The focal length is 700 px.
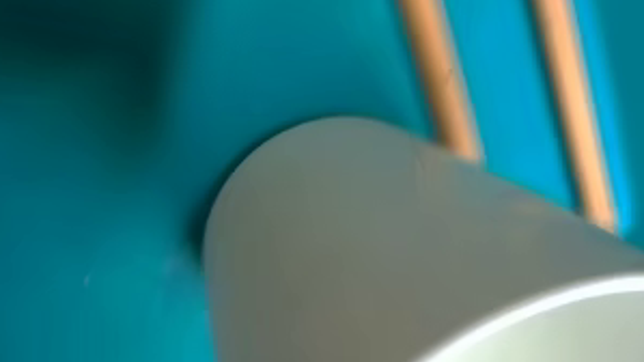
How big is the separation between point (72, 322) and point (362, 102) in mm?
81

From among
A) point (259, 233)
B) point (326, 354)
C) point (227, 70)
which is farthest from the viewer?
point (227, 70)

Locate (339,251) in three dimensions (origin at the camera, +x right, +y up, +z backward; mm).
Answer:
(2, -10, -95)

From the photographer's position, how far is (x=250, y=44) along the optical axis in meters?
0.140

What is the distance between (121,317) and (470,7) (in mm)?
102

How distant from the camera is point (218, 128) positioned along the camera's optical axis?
0.475 ft

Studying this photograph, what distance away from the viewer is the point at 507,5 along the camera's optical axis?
0.153 meters

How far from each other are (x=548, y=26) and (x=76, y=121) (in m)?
0.101

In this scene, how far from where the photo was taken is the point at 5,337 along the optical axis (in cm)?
14.9

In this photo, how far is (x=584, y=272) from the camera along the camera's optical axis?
75mm

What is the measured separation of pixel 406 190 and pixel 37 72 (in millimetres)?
73

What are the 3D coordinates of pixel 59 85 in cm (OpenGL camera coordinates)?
(-5.0, 1.8, -13.1)

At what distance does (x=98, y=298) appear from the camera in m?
0.152

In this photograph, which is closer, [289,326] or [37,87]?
[289,326]

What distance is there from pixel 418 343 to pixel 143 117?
3.41 inches

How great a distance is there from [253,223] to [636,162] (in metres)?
0.104

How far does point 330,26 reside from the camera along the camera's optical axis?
14.4 cm

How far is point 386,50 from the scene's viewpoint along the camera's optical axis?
0.149m

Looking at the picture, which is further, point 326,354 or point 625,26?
point 625,26

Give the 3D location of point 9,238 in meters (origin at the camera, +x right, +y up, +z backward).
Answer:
(-0.065, -0.012, -0.140)

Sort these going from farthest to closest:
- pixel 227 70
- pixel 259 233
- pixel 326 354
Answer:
pixel 227 70, pixel 259 233, pixel 326 354

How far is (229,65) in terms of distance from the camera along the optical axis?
5.52 inches

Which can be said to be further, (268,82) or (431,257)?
(268,82)
